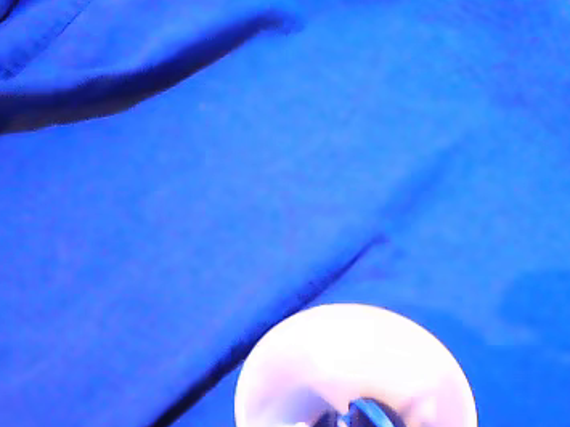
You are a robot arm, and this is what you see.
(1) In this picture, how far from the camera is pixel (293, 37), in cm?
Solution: 48.4 centimetres.
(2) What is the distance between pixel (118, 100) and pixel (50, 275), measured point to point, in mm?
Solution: 123 millimetres.
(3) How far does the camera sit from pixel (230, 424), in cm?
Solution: 31.3 centimetres.
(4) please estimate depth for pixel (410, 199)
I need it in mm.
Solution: 395 millimetres.
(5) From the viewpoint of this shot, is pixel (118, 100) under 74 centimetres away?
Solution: Yep.
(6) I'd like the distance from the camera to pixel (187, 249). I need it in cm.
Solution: 36.8 centimetres.
